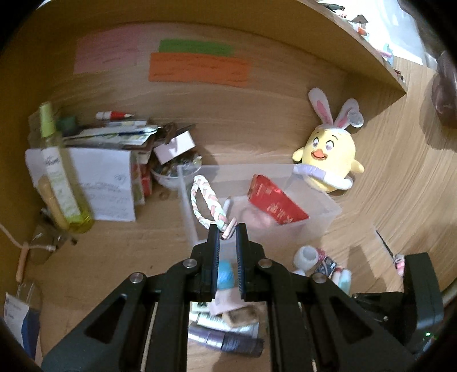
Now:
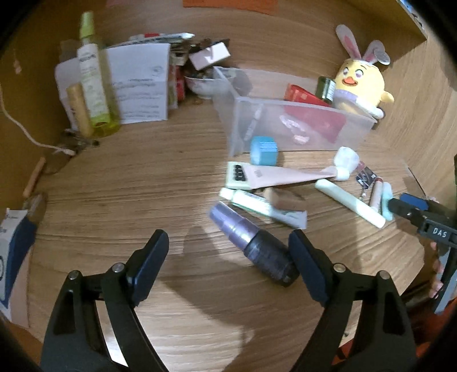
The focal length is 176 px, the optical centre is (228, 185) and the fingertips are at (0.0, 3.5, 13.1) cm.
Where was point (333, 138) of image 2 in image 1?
[297, 231]
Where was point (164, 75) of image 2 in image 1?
[128, 183]
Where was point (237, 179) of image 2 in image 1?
[200, 306]
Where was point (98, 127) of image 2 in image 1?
[73, 225]
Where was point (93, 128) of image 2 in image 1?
[68, 224]
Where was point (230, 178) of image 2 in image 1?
[194, 305]
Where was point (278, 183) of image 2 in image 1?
[234, 307]
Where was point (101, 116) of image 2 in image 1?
[74, 217]
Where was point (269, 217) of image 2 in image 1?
[227, 332]
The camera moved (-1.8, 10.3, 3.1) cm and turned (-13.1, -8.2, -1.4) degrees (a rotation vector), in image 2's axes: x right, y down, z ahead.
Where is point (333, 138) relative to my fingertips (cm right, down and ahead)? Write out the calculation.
Same point in image 1: (297, 231)
Lens distortion: too large to triangulate
Depth ≈ 22.7 cm
Right of the camera ≈ 15.9 cm
Down from the camera ≈ -7.2 cm
From the fingertips = (right, down, depth) - fingertips = (15.9, -7.2, 22.7) - (0.0, 3.5, 13.1) = (15.9, -10.7, 9.6) cm
Between the fingers? no
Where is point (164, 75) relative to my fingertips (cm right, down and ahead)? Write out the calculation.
Same point in image 1: (128, 183)
Lens distortion: too large to triangulate
Depth ≈ 21.1 cm
Right of the camera ≈ -9.5 cm
Down from the camera ≈ -16.3 cm
From the fingertips = (right, down, depth) - fingertips = (-9.5, -16.3, 21.1) - (0.0, 3.5, 13.1) = (-9.5, -19.8, 8.0) cm
Between the fingers? no
